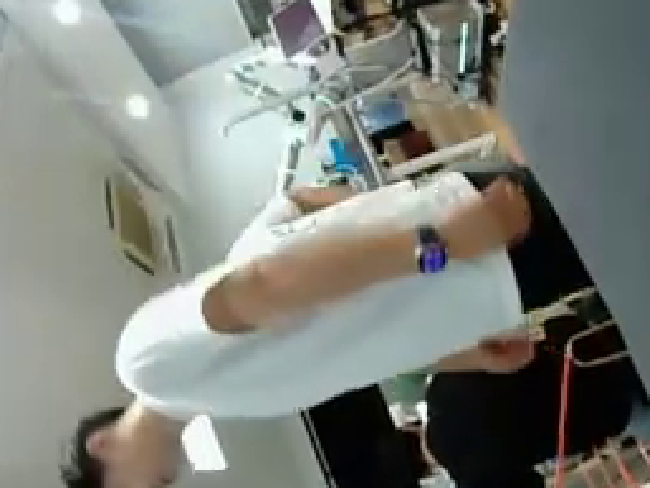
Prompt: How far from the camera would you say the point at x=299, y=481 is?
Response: 5.36 m.

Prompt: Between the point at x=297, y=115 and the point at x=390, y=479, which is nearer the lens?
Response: The point at x=390, y=479.

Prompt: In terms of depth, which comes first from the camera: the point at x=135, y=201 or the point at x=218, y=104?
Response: The point at x=135, y=201.

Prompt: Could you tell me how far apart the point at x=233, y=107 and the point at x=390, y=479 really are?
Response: 4.40 m.

